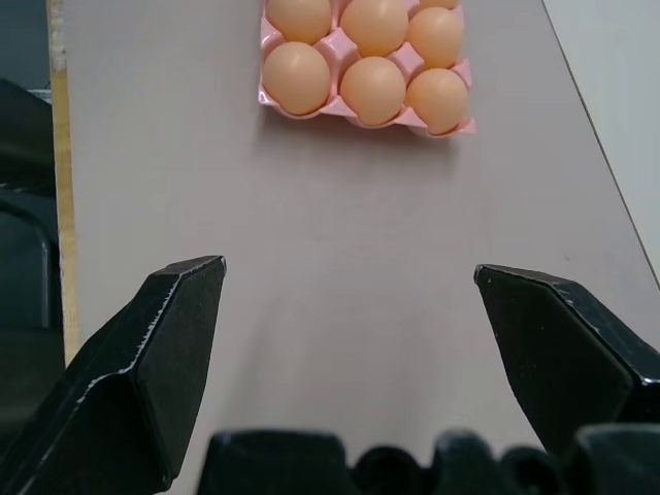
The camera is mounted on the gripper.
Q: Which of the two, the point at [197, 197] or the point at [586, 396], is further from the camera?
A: The point at [197, 197]
